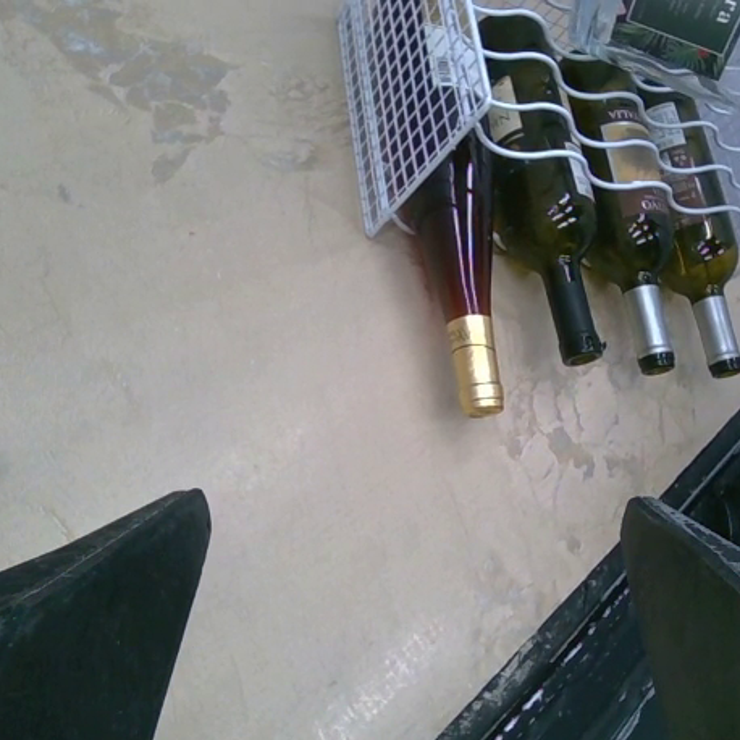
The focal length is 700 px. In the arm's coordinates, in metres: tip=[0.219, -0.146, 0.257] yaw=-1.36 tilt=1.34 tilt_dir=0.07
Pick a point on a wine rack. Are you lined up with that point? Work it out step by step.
Wine rack: at (407, 39)
Where the gripper would land, going straight down: (167, 632)
Error right in the picture ~ 0.068 m
Error up in the picture ~ 0.366 m
Picture right, in the arm's axes = (cos(yaw), sin(yaw)) = (cos(-1.36), sin(-1.36)) = (0.209, -0.978)
Picture up, in the arm's axes = (-sin(yaw), cos(yaw)) = (0.978, 0.209)
Move = error right * picture right + error up * picture up = 0.068 * (0.209, -0.978) + 0.366 * (0.978, 0.209) = (0.372, 0.010) m
Goal = tip + move = (0.219, -0.146) + (0.372, 0.010) = (0.591, -0.136) m
Length of the move = sqrt(0.372**2 + 0.010**2) = 0.372 m
Lined up (within 0.02 m)? 0.372 >= 0.02, so no
